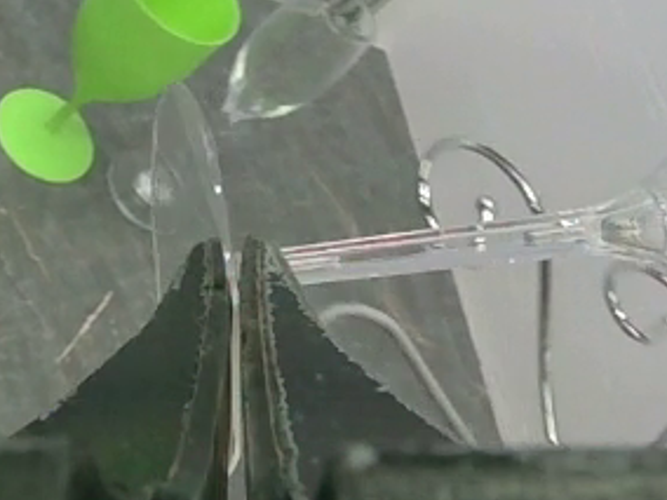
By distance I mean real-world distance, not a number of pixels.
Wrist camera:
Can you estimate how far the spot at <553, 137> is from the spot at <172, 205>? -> Roughly 0.357 meters
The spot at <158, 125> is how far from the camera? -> Roughly 0.749 meters
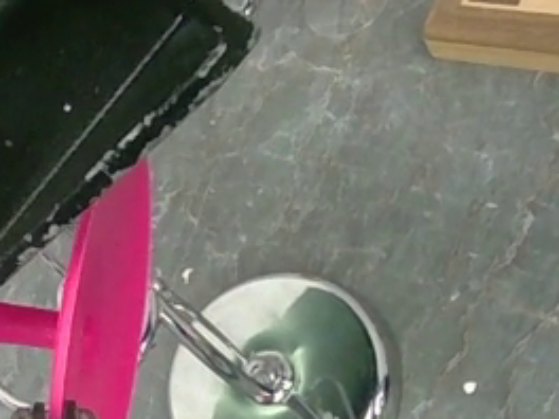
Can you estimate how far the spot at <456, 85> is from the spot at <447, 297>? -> Roughly 0.141 meters
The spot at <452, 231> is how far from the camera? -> Roughly 0.587 meters
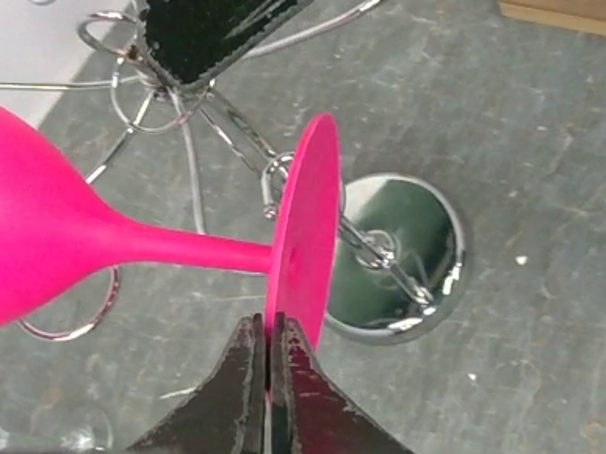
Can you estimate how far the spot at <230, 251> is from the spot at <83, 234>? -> Roughly 0.038 meters
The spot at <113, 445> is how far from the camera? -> Roughly 0.632 meters
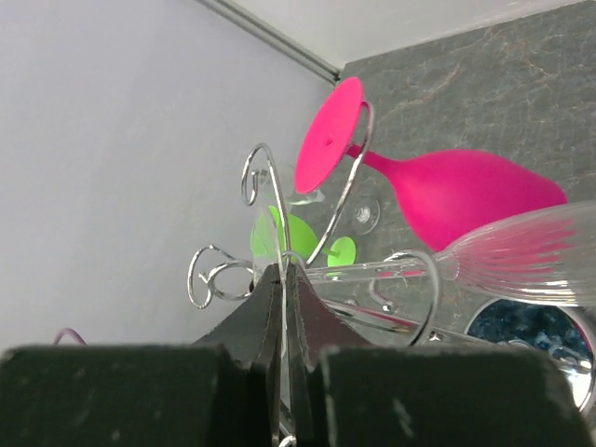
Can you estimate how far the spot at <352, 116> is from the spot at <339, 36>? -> Roughly 0.691 meters
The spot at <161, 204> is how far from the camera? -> Roughly 0.852 meters
